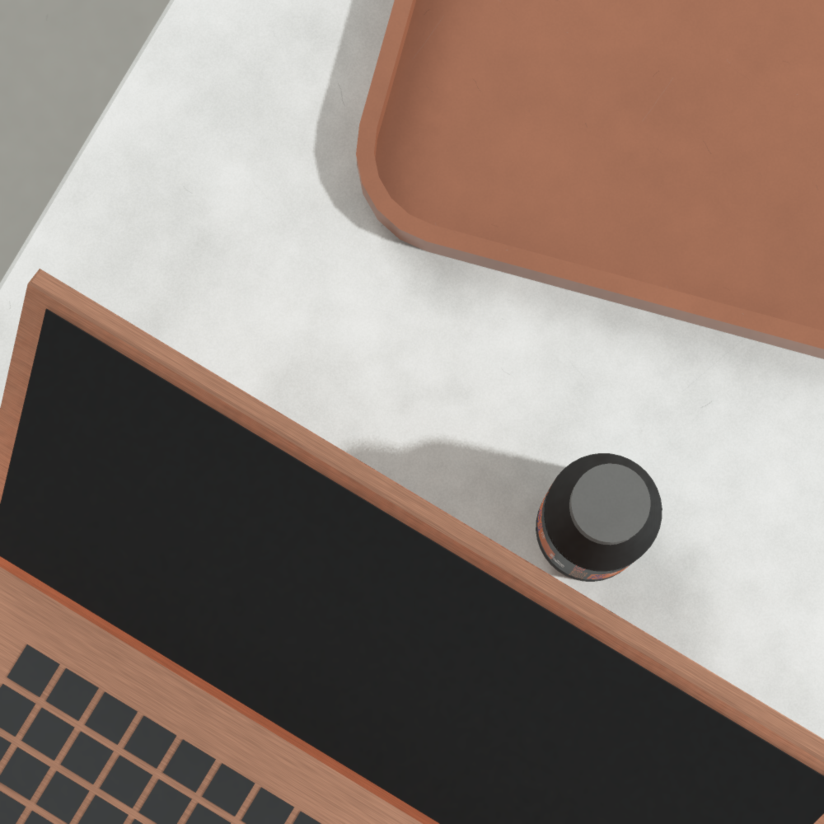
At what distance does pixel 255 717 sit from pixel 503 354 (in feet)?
0.609

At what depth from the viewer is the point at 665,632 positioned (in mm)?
1178

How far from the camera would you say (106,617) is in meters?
1.155

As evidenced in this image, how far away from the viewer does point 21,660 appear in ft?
3.815

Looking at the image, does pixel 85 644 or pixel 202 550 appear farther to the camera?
pixel 85 644

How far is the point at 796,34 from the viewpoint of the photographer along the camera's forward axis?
3.952 ft

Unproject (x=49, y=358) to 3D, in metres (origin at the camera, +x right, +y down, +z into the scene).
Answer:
(-0.132, -0.020, 1.021)

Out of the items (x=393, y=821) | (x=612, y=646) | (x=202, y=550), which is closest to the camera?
(x=612, y=646)

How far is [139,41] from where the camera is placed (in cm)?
188.7

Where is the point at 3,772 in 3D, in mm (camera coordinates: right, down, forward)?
(-169, 149, 1158)

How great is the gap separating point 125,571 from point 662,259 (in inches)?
10.51

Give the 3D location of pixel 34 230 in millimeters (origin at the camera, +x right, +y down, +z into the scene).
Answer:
(-162, -78, 1198)

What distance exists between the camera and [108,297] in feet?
3.917

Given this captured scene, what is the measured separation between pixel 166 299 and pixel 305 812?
22.5 centimetres

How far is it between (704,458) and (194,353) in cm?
22.1

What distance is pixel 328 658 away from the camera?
1089mm

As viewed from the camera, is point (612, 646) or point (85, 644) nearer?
point (612, 646)

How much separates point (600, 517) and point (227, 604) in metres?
0.152

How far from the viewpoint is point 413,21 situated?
3.954 ft

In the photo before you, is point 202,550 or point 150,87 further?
point 150,87

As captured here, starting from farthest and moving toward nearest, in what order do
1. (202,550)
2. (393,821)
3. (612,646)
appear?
(393,821), (202,550), (612,646)

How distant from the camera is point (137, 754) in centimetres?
115.8

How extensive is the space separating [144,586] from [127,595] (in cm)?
1.6
